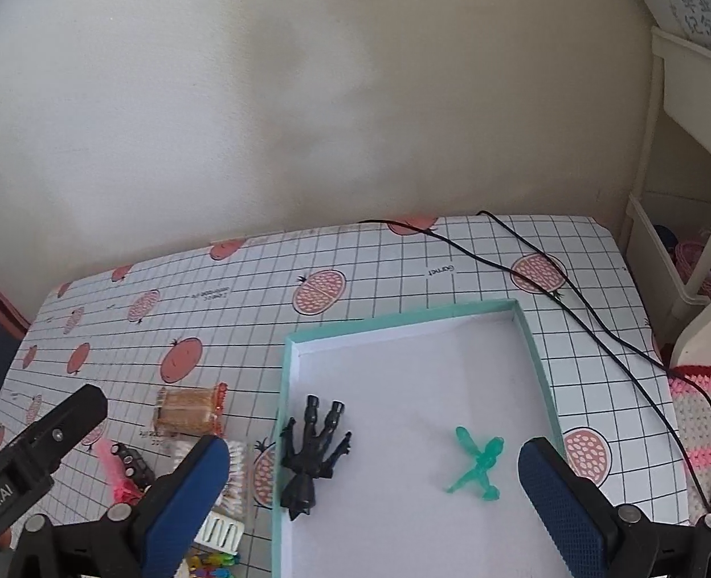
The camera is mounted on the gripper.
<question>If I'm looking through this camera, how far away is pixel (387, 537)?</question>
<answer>Approximately 22.1 cm.</answer>
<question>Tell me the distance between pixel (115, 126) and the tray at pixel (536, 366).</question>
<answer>Approximately 72.1 cm.</answer>
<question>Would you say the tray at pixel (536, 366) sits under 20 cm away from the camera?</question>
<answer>No.</answer>
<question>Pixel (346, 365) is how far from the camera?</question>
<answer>Approximately 33.7 cm.</answer>
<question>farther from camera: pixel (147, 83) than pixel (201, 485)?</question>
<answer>Yes.</answer>
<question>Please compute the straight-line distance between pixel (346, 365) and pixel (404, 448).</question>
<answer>Approximately 10.2 cm.</answer>
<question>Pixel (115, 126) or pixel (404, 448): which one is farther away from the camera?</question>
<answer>Pixel (115, 126).</answer>
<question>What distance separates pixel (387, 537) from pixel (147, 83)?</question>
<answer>Approximately 66.4 cm.</answer>
